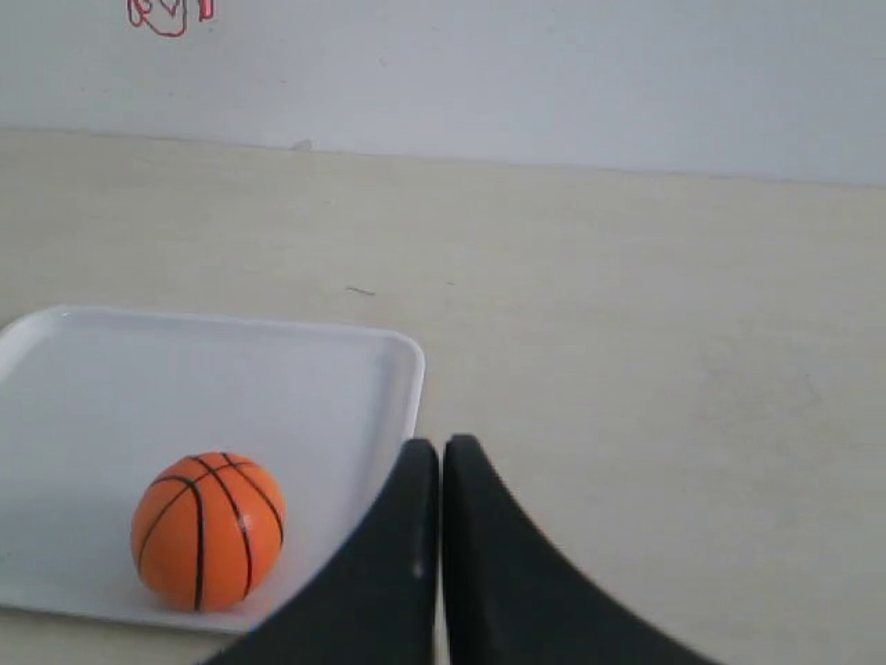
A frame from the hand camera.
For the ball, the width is 5.6 centimetres.
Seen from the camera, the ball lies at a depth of 25.7 centimetres.
